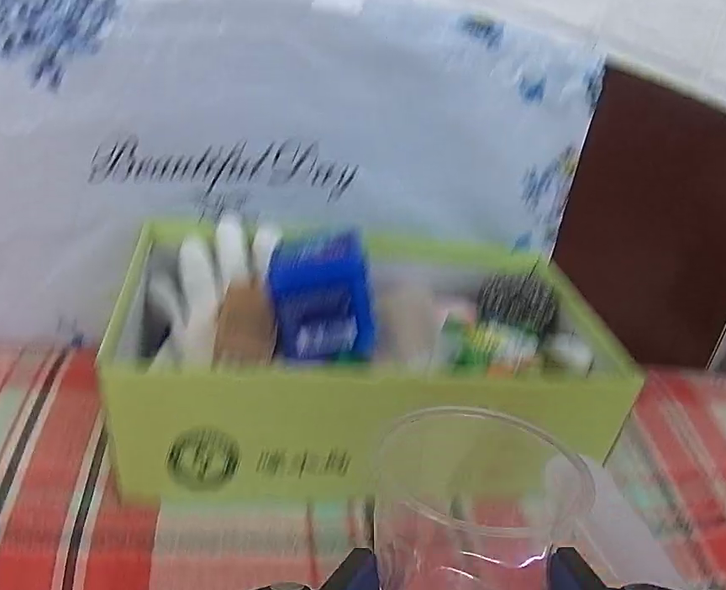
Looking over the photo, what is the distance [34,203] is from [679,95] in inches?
17.91

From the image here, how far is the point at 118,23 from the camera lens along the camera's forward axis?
334 millimetres

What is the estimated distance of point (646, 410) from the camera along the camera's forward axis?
43.7 cm

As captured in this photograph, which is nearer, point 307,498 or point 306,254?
point 307,498

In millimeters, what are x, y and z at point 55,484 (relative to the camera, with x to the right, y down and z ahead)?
(-169, 92, 296)

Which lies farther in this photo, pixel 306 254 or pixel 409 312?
pixel 409 312

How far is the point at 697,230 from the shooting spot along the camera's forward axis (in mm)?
463

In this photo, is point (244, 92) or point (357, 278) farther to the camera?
point (244, 92)

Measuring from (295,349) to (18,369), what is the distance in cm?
20.4

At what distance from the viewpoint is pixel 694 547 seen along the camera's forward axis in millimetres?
322

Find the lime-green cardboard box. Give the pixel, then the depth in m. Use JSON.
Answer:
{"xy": [323, 422], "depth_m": 0.286}

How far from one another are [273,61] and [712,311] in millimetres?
424

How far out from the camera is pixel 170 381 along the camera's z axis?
26.2cm

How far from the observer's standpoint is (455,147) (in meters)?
0.405

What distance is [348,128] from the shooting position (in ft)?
1.280

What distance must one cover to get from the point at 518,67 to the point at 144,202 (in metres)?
0.255

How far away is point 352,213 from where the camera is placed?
416mm

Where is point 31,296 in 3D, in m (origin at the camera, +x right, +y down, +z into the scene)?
(-0.237, -0.009, 0.401)
